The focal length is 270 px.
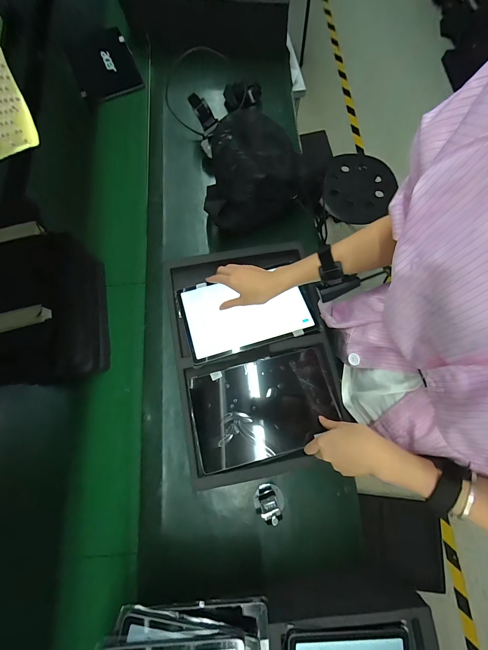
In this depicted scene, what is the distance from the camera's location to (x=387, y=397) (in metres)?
0.377

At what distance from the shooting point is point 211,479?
0.456 metres

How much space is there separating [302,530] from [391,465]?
0.244 metres

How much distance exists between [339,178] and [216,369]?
2.956 ft

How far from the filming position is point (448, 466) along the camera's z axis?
328 mm

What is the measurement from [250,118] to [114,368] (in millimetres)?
572

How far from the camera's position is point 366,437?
38.3 cm

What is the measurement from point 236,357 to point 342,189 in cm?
83.7

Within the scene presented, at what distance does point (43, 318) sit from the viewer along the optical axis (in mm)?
400

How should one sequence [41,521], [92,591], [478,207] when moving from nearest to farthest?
[478,207] < [92,591] < [41,521]

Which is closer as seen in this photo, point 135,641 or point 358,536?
point 135,641

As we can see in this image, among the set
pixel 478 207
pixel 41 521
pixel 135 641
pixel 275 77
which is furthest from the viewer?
pixel 275 77

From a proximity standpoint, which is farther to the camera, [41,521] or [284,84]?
[284,84]

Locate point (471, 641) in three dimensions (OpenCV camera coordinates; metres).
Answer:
(0.891, 1.241, 1.055)

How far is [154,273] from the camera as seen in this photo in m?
0.591

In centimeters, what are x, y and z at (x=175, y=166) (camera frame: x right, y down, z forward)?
(-17.5, -40.4, 68.4)

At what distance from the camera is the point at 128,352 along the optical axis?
55.4 cm

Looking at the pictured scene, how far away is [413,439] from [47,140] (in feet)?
3.749

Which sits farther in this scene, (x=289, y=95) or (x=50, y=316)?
(x=289, y=95)

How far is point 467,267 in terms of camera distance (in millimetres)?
192

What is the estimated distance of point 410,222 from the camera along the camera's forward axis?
21.8 centimetres

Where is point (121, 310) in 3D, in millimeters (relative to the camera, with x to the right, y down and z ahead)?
(-261, -31, 574)

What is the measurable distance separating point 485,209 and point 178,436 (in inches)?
20.73
